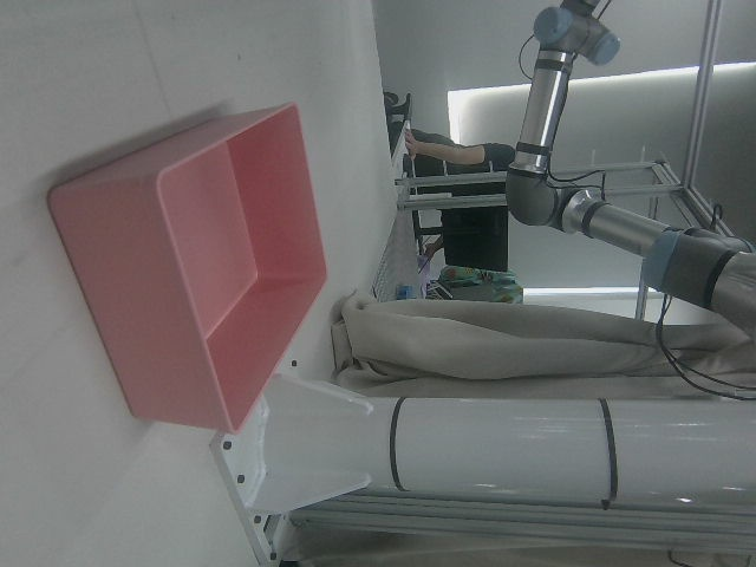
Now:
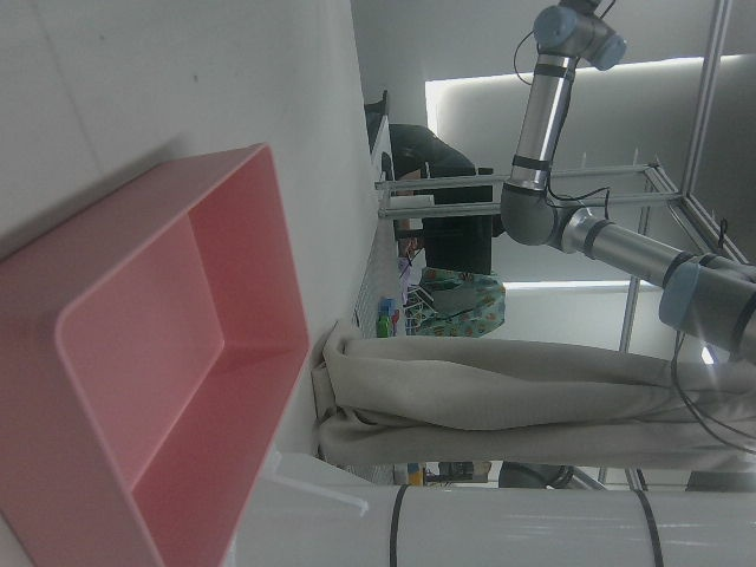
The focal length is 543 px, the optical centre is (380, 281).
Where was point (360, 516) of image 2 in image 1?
[367, 415]
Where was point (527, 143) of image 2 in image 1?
[529, 131]
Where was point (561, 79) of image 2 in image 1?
[559, 72]
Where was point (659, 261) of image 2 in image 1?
[649, 235]
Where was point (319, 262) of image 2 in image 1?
[339, 233]
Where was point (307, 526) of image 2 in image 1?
[323, 423]
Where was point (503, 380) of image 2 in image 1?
[501, 336]
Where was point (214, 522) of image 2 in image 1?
[250, 379]
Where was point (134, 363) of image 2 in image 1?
[190, 267]
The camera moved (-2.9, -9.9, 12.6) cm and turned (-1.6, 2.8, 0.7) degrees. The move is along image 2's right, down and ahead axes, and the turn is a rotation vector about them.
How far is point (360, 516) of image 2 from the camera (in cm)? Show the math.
In image 1: (367, 415)
Lens distortion: small
Corrected for the turn = (367, 415) rotated by (1.6, -2.8, -0.7) degrees = (342, 400)
Shift in y = 400 - 516 = -116 px
Pixels from centre = 400 - 281 = 119 px
Depth = (focal length * move down - pixels from centre * move ahead) / shift = (543 * (-9.9) - 119 * 12.6) / (-116) = (-5375.7 - 1499.4) / (-116) = -6875.1 / (-116) = 59.3 cm
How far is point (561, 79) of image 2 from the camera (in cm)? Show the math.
In image 1: (559, 72)
Lens distortion: small
Corrected for the turn = (559, 72) rotated by (1.6, -2.8, -0.7) degrees = (529, 56)
Shift in x = 529 - 561 = -32 px
Pixels from centre = 529 - 380 = 149 px
Depth = (focal length * move right - pixels from centre * move ahead) / shift = (543 * (-2.9) - 149 * 12.6) / (-32) = (-1574.7 - 1877.4) / (-32) = -3452.1 / (-32) = 107.9 cm
